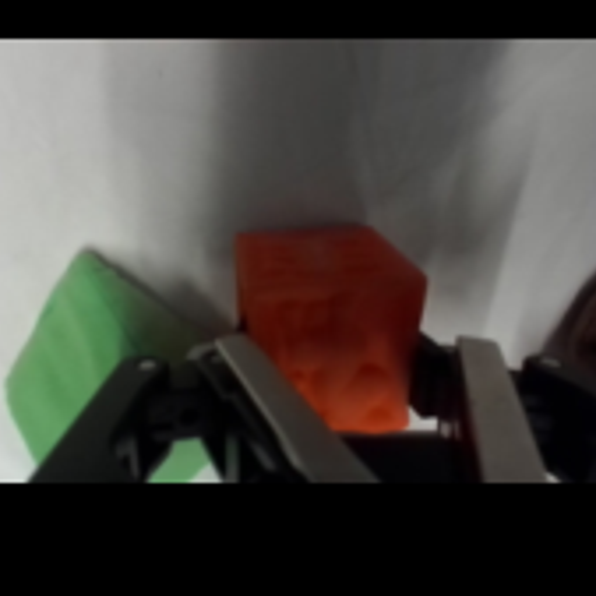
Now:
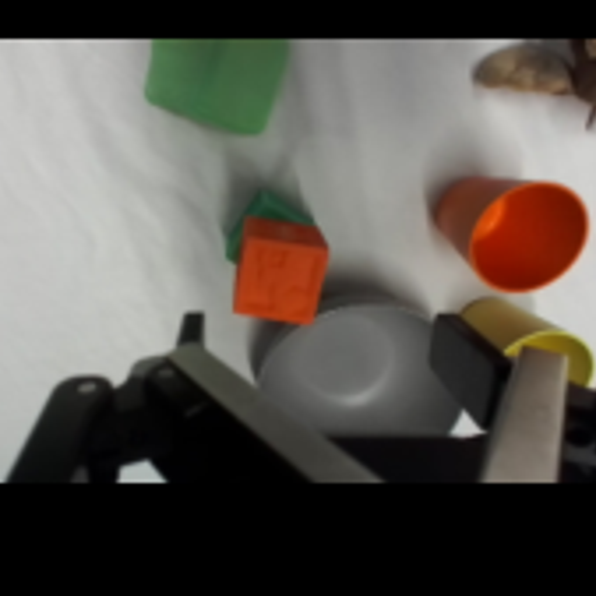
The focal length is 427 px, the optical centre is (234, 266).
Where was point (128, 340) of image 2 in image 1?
out of view
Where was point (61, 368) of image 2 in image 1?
out of view
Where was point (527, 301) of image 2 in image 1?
out of view
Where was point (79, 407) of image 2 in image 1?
on the gripper
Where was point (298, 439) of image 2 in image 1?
on the gripper
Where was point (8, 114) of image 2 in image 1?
out of view
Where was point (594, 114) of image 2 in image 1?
out of view
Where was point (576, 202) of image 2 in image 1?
out of view
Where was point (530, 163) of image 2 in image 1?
out of view
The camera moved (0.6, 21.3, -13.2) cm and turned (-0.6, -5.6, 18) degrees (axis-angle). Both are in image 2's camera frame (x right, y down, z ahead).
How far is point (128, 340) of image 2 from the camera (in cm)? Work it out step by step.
In image 1: out of view, so can't triangulate
Depth: about 41.6 cm
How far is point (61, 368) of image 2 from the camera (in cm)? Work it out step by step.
In image 1: out of view, so can't triangulate
Depth: about 42.7 cm
